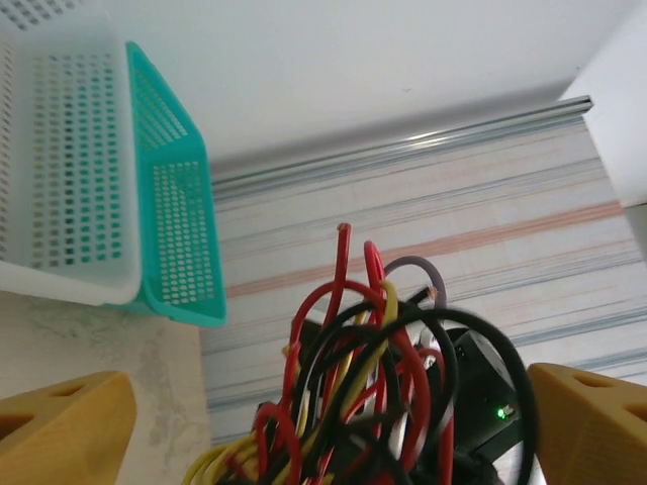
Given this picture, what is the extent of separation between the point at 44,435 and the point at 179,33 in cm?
63.8

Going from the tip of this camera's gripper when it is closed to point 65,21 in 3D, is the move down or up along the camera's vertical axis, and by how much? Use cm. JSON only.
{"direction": "up", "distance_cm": 27.5}

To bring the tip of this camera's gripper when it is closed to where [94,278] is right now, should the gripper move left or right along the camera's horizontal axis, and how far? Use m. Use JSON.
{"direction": "left", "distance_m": 0.211}

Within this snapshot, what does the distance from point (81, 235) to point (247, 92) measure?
1.509 feet

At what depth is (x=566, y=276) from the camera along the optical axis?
32.46 inches

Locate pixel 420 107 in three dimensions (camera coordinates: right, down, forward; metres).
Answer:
(0.232, -0.306, 0.907)

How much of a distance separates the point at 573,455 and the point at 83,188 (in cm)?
44.2

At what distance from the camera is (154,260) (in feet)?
2.08

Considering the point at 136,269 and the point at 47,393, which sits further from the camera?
the point at 136,269

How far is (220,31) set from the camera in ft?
1.95

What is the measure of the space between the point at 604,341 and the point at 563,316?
86 mm

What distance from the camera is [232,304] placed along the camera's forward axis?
0.86m

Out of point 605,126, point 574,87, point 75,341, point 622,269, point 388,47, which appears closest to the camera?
point 75,341

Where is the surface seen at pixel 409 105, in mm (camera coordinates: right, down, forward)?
(205, -304, 890)

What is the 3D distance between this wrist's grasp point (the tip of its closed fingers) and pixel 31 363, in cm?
38.8

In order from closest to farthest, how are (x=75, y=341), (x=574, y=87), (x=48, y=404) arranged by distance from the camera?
(x=48, y=404) < (x=75, y=341) < (x=574, y=87)

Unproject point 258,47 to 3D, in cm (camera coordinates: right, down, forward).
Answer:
(-10.0, -31.4, 64.0)

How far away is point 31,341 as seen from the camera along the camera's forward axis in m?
0.37

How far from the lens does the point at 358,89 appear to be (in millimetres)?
801

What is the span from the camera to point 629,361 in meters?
0.77

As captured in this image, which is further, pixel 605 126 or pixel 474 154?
pixel 605 126

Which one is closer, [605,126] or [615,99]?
[615,99]

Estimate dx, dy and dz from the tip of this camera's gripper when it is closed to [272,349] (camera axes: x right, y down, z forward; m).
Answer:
(-0.100, 0.196, 0.737)

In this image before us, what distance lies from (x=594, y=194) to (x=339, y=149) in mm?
581

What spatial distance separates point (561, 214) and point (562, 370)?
916 millimetres

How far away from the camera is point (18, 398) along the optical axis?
0.255ft

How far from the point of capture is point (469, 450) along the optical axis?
0.801 feet
